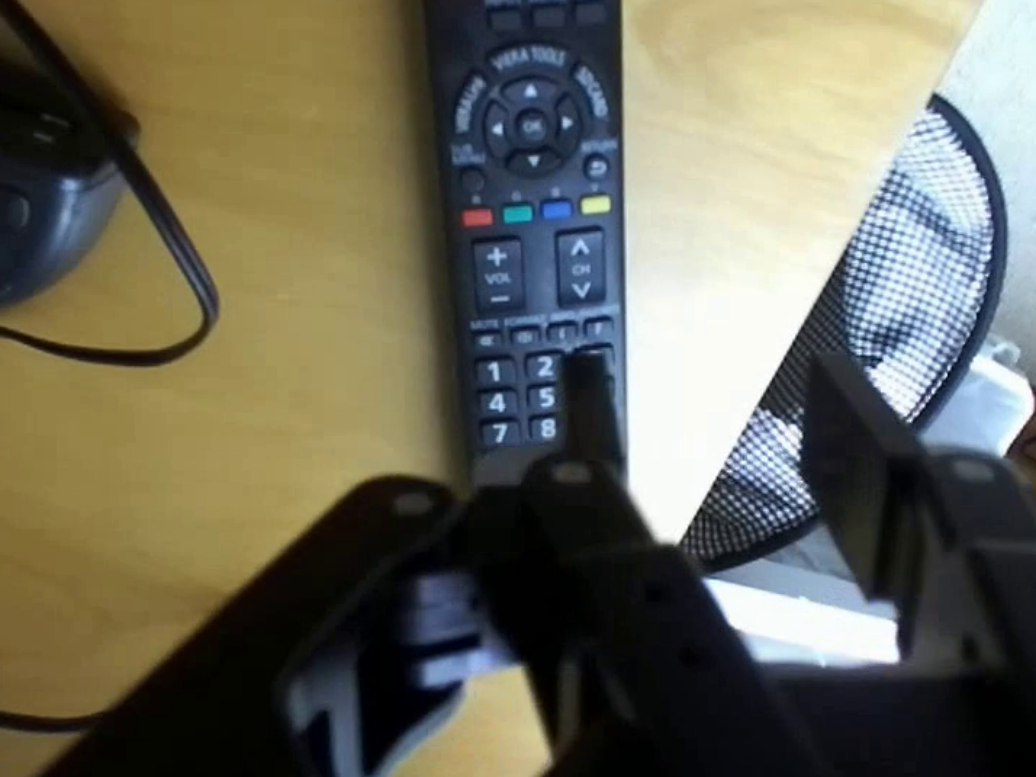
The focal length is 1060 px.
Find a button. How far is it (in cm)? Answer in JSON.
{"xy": [578, 244], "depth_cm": 29.2}
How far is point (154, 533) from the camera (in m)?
0.339
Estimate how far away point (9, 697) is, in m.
0.360
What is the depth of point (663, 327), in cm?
32.9
